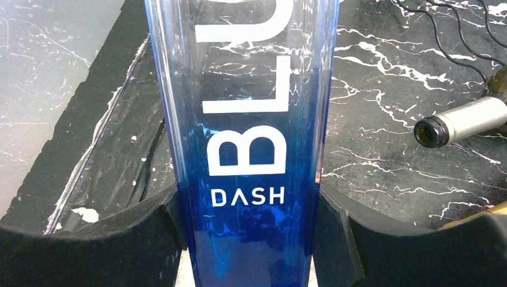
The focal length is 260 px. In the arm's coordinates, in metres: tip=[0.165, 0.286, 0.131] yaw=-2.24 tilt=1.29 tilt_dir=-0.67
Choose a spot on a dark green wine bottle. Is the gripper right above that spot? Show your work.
Dark green wine bottle: at (479, 116)
Going straight down, the gripper lands at: (250, 179)
Gap right in the image ≈ 0.195 m
Gap up in the image ≈ 0.066 m
Image right, in the arm's axes = (cos(yaw), sin(yaw)) = (cos(-2.24), sin(-2.24)) = (-0.620, -0.784)
Image up, in the arm's axes = (-sin(yaw), cos(yaw)) = (0.784, -0.620)
Move = gap right × image right + gap up × image up = 0.195 × (-0.620, -0.784) + 0.066 × (0.784, -0.620) = (-0.069, -0.194) m
Goal = tip + move = (0.165, 0.286) + (-0.069, -0.194) = (0.096, 0.092) m
Length of the move = √((-0.069)² + (-0.194)²) = 0.206 m
Lined up (within 0.02 m)? 0.206 ≥ 0.02, so no
